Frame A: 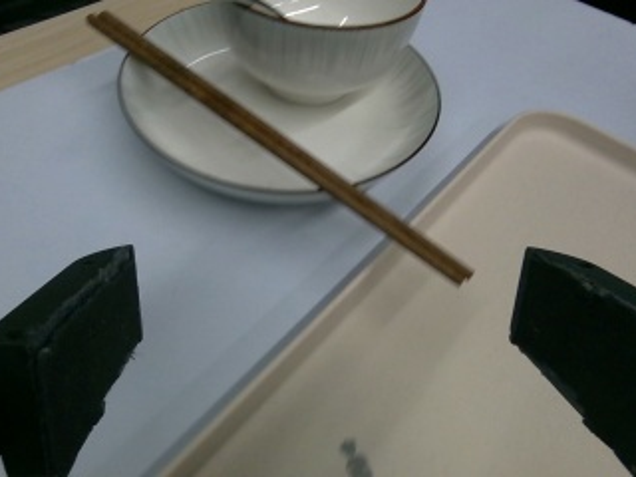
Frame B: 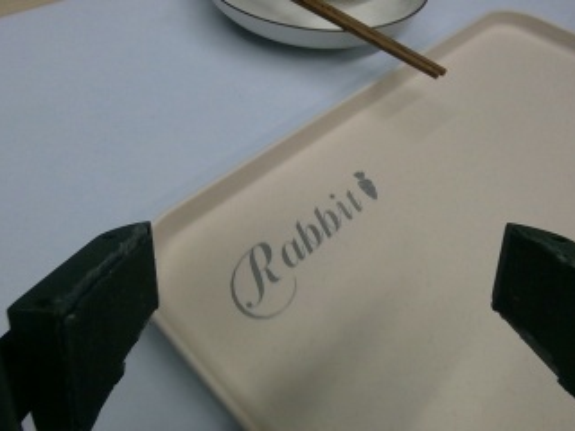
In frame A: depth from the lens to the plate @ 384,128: 10.3 in.
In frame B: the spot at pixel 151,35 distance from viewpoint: 11.6 in.
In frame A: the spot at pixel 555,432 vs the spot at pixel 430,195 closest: The spot at pixel 555,432.
